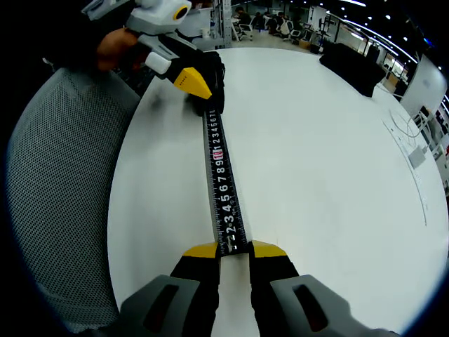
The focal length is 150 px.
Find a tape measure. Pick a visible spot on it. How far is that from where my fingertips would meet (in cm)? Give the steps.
Where the fingertips would meet: at (234, 241), depth ~ 12.5 cm
Tape measure: at (226, 215), depth ~ 12.7 cm
Ahead = object depth - fingertip depth = 12.7 - 12.5 = 0.2 cm
Right of the fingertips ~ -0.7 cm
Down from the fingertips ~ -2.4 cm
Distance = sqrt(ahead**2 + right**2 + down**2) = sqrt(0.2**2 + (-0.7)**2 + (-2.4)**2) = 2.5 cm
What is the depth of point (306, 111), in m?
0.210
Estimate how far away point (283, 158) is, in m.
0.168
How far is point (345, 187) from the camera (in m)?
0.145
